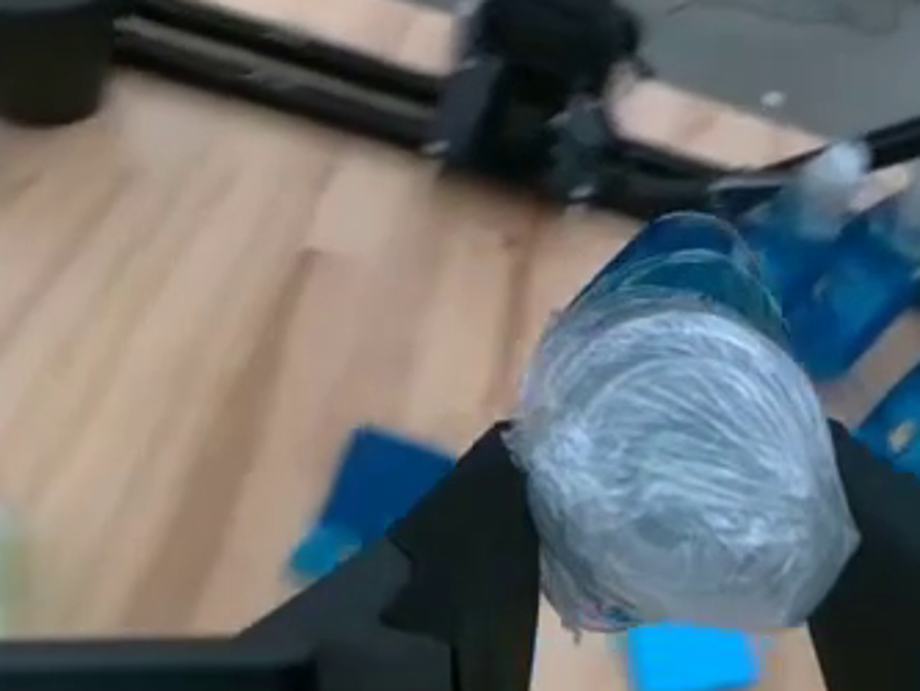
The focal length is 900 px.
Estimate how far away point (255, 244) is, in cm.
55.5
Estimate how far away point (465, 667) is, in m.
0.064
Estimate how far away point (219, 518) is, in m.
0.441
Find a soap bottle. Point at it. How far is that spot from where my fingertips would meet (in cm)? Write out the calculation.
Where the fingertips would meet: pixel (673, 471), depth ~ 11.0 cm
Soap bottle: pixel (794, 222), depth ~ 53.1 cm
Forward = object depth - fingertip depth = 53.1 - 11.0 = 42.1 cm
Right of the fingertips ~ 11.1 cm
Down from the fingertips ~ -7.4 cm
Total distance = sqrt(forward**2 + right**2 + down**2) = sqrt(42.1**2 + 11.1**2 + (-7.4)**2) = 44.2 cm
